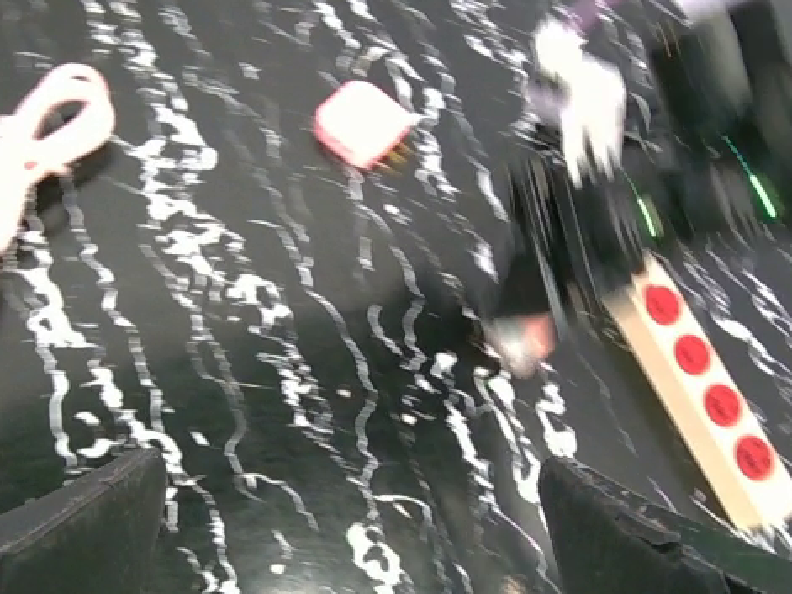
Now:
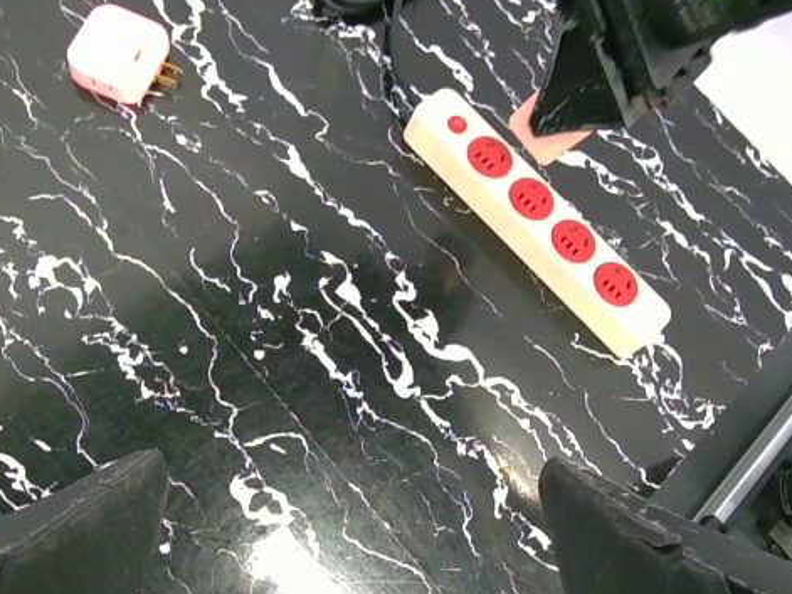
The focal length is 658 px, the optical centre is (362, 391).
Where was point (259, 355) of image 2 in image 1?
[409, 420]
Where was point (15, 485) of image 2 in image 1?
[168, 466]
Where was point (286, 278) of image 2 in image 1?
[453, 358]
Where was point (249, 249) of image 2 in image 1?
[425, 322]
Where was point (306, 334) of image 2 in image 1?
[455, 414]
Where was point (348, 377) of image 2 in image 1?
[483, 466]
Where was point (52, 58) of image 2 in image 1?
[305, 111]
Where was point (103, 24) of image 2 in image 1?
[355, 95]
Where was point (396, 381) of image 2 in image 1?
[522, 482]
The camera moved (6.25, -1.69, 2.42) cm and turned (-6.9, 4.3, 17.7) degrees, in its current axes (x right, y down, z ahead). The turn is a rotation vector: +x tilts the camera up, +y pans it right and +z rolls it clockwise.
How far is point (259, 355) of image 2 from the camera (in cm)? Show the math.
In image 1: (409, 420)
Lens distortion: small
Without the rotation = (409, 420) rotated by (6.9, -4.3, -17.7) degrees = (355, 334)
Disparity in x = 355 - 259 = 96 px
Pixels from centre = 355 - 362 = -7 px
Depth = (focal length × move right - pixels from centre × move ahead) / disparity = (658 × 6.25 - (-7) × 2.42) / 96 = (4112.5 - (-16.94)) / 96 = 4129.44 / 96 = 43.0 cm
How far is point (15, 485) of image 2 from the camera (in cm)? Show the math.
In image 1: (168, 466)
Lens distortion: small
Without the rotation = (168, 466) rotated by (6.9, -4.3, -17.7) degrees = (137, 452)
Disparity in x = 137 - 15 = 122 px
Pixels from centre = 137 - 362 = -225 px
Depth = (focal length × move right - pixels from centre × move ahead) / disparity = (658 × 6.25 - (-225) × 2.42) / 122 = (4112.5 - (-544.5)) / 122 = 4657 / 122 = 38.2 cm
